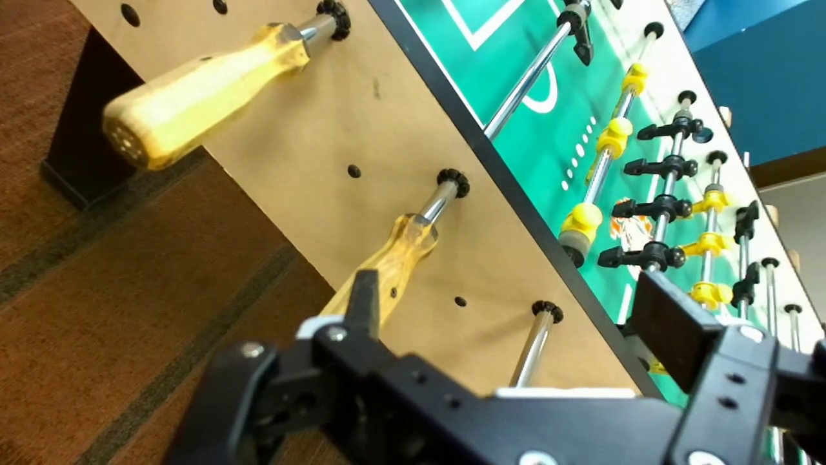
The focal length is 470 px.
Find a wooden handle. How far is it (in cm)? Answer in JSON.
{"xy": [164, 115], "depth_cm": 22.1}
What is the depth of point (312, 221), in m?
0.518
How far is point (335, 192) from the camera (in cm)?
46.7
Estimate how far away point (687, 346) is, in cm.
12.9
